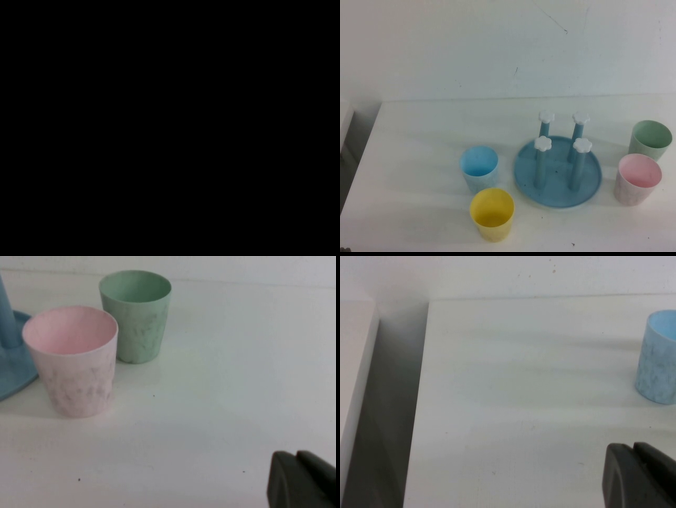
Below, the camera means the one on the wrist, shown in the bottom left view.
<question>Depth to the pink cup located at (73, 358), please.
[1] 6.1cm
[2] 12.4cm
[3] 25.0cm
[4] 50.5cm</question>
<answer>[3] 25.0cm</answer>
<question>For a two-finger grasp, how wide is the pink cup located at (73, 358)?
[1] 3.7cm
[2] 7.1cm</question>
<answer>[2] 7.1cm</answer>
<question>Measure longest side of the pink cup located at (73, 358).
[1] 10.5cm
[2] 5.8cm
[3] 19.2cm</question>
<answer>[1] 10.5cm</answer>
